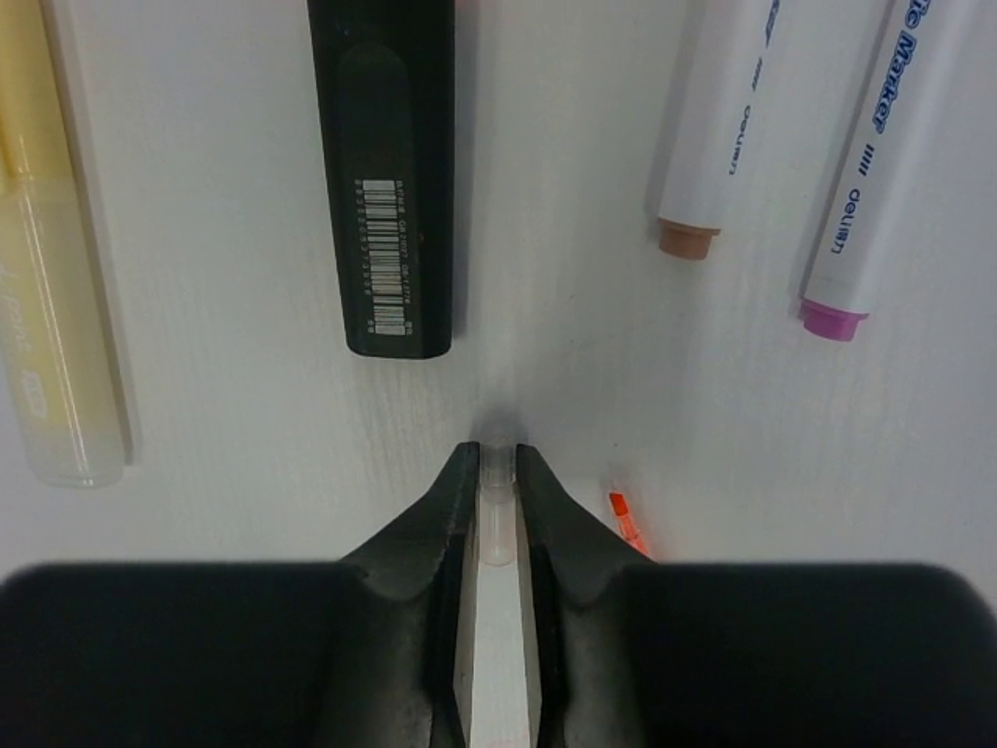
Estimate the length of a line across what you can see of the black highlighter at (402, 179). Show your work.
Actual size ≈ 2.5 cm
Edge pixels: (327, 179), (452, 179)
Apparent size = 452 − 327 = 125 px
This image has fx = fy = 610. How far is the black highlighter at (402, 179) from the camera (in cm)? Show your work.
Depth = focal length × actual size / apparent size = 610 × 2.5 / 125 = 12.2 cm
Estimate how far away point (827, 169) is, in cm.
12.0
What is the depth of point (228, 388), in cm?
15.4
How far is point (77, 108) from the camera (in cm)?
13.4
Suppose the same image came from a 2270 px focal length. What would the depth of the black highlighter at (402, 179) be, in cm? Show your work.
Depth = focal length × actual size / apparent size = 2270 × 2.5 / 125 = 45.4 cm
